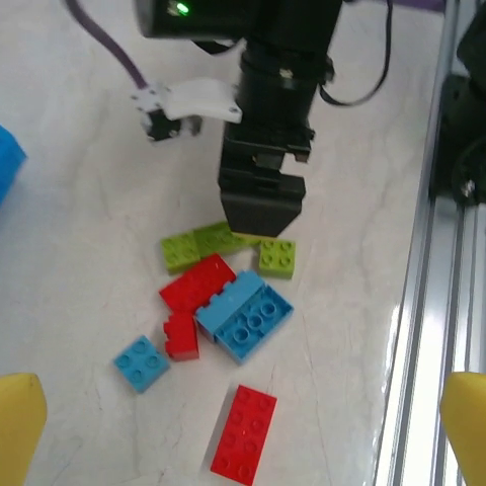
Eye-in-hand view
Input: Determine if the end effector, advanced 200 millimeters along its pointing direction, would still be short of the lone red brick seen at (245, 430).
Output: No.
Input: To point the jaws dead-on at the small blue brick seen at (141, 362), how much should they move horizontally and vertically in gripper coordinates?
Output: Left by 79 millimeters; down by 152 millimeters.
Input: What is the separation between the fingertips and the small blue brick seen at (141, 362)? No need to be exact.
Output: About 245 millimeters.
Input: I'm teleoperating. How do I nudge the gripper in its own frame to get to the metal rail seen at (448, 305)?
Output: Right by 191 millimeters; down by 137 millimeters; forward by 232 millimeters.
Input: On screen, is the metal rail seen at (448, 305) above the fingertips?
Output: Yes.
